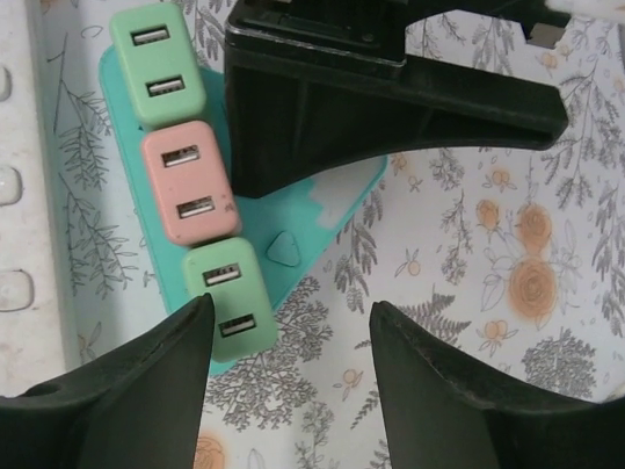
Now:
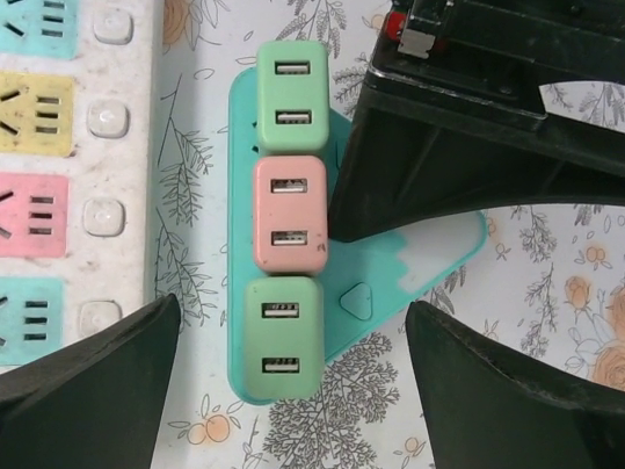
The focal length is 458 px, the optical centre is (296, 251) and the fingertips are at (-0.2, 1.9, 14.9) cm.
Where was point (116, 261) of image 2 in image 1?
[18, 229]
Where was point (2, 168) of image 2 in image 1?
out of view
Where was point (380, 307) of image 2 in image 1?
[306, 250]
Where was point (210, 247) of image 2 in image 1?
[123, 209]
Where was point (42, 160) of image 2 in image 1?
out of view
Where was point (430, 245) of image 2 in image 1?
[338, 179]
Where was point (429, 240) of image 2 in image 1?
[336, 176]
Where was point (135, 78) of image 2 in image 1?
[10, 36]
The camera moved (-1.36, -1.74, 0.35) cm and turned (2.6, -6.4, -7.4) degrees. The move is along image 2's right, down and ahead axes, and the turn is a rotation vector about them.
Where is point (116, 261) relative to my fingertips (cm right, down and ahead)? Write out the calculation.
Same point in image 1: (18, 229)
Lens distortion: small
Corrected for the turn = (18, 229) rotated by (-2.6, 6.4, 7.4) degrees = (88, 220)
Disparity in y = 220 - 261 = -41 px
Pixels from centre = 220 - 251 = -31 px
Depth = (focal length * move down - pixels from centre * move ahead) / disparity = (458 * (-1.74) - (-31) * 0.35) / (-41) = (-796.92 - (-10.85)) / (-41) = -786.07 / (-41) = 19.2 cm
Right of the camera = (x - centre x) * depth / focal length = (116 - 296) * 19.2 / 458 = -7.5 cm
Down from the camera = (y - centre y) * depth / focal length = (261 - 251) * 19.2 / 458 = 0.4 cm
Offset = (right, down, depth) - fingertips = (-7.5, 0.4, 19.2) - (-0.2, 1.9, 14.9) = (-7.3, -1.5, 4.3) cm
Would the fingertips close on that exact spot? no
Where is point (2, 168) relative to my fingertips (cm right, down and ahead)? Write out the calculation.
Same point in image 1: out of view, so can't triangulate
Depth by eye ≈ 18.1 cm
Right of the camera ≈ -11.8 cm
Down from the camera ≈ -3.3 cm
Offset = (right, down, depth) - fingertips = (-11.8, -3.3, 18.1) - (-0.2, 1.9, 14.9) = (-11.6, -5.2, 3.2) cm
Would the fingertips close on that exact spot? no
